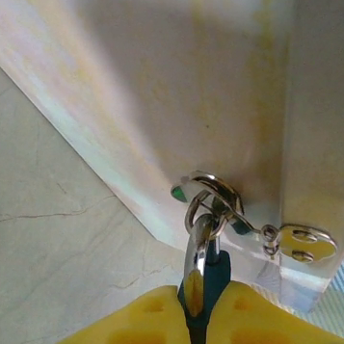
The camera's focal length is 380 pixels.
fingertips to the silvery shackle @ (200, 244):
right 0.0 in, up 0.7 in, forward 0.1 in
